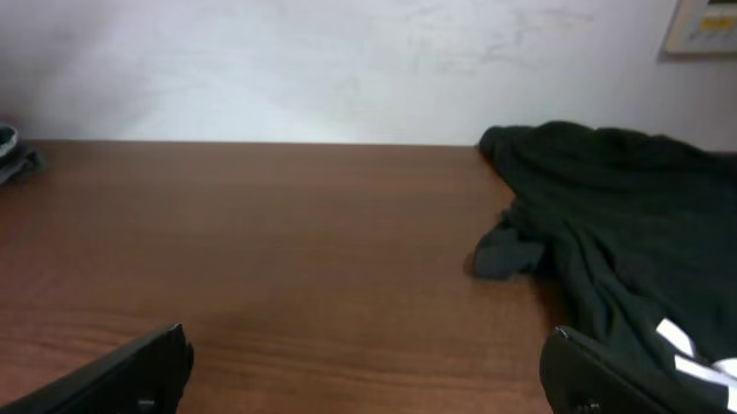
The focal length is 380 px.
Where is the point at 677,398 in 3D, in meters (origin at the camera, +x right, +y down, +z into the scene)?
(0.049, 0.030, 0.060)

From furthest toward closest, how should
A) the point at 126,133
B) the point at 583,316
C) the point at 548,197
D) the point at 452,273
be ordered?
the point at 126,133
the point at 548,197
the point at 452,273
the point at 583,316

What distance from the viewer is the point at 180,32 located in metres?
0.557

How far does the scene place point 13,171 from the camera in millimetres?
534

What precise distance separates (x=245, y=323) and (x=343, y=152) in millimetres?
342

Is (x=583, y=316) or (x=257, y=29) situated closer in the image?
(x=583, y=316)

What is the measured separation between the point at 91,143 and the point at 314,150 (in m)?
0.404

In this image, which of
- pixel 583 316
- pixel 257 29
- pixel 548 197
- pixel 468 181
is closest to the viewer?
pixel 583 316

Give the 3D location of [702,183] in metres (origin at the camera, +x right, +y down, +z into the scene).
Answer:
(0.374, -0.027, 0.424)

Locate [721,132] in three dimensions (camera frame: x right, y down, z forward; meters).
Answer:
(0.525, -0.111, 0.564)

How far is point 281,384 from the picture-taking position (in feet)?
0.864

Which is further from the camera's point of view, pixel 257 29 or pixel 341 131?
pixel 341 131

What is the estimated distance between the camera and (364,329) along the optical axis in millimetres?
302

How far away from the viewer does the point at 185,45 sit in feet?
1.858

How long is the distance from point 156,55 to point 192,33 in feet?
0.245

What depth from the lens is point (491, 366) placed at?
0.887 feet

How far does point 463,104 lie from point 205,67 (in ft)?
1.320

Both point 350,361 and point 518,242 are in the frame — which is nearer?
point 350,361

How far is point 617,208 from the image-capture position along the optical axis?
0.411m

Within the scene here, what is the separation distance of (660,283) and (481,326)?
149mm

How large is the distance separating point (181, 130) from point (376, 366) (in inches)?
21.63

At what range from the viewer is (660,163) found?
1.497ft

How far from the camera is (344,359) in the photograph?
10.96 inches
